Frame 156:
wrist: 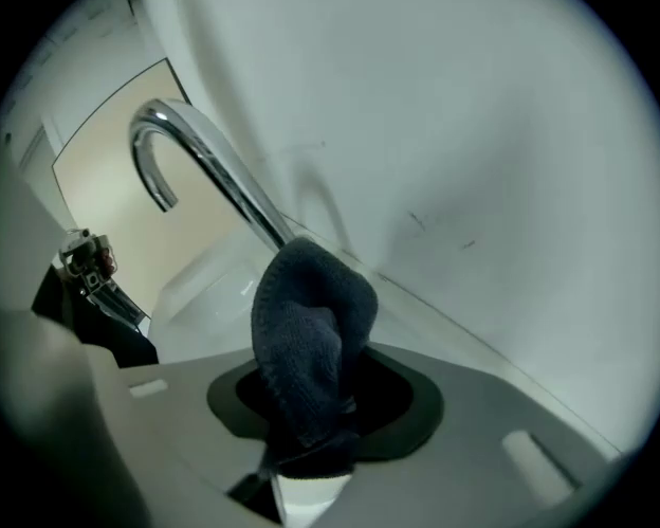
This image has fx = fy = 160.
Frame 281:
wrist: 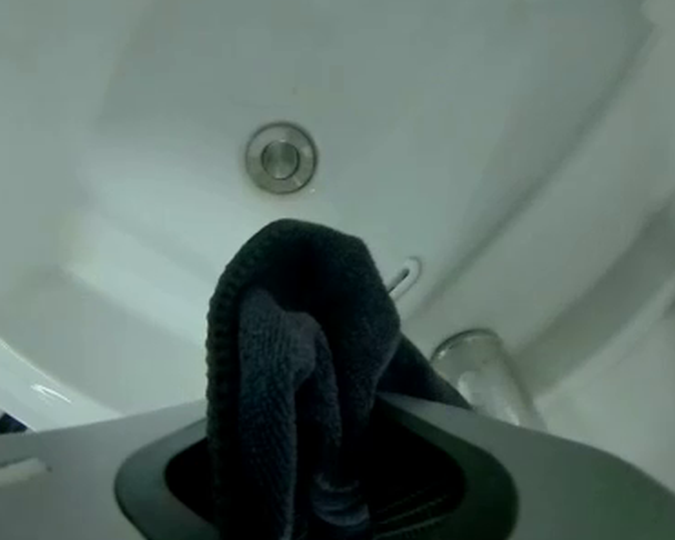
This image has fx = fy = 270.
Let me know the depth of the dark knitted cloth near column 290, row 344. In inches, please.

about 2.9 in

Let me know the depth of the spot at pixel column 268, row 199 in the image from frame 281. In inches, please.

about 10.6 in

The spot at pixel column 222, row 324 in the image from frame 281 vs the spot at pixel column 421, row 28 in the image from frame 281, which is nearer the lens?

the spot at pixel column 222, row 324 in the image from frame 281

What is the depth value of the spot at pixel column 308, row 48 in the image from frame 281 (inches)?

about 7.6 in

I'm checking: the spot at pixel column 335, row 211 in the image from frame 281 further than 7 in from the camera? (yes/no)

yes

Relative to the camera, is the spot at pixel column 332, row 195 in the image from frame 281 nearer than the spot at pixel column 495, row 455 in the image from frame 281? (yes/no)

no

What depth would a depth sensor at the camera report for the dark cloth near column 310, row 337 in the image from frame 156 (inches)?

about 2.7 in

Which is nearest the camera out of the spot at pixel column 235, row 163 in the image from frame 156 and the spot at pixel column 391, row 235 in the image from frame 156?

the spot at pixel column 235, row 163 in the image from frame 156

